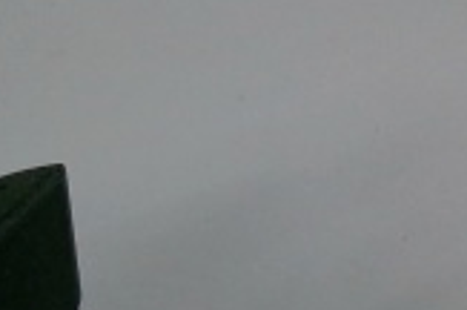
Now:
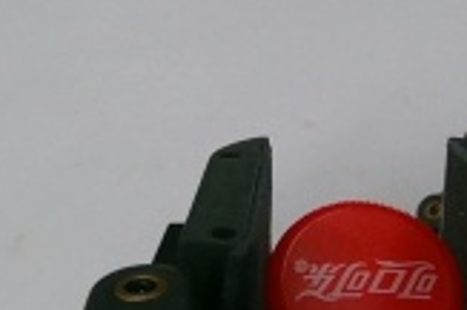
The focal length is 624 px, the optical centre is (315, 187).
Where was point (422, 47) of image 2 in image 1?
out of view
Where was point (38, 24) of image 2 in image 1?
out of view
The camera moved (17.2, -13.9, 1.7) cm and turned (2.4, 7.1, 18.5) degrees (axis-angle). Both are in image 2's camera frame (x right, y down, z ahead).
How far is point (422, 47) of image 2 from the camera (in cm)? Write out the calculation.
Same point in image 1: out of view, so can't triangulate
Depth by eye ≈ 37.4 cm
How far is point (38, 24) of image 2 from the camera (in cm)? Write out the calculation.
Same point in image 1: out of view, so can't triangulate
Depth by eye ≈ 36.3 cm
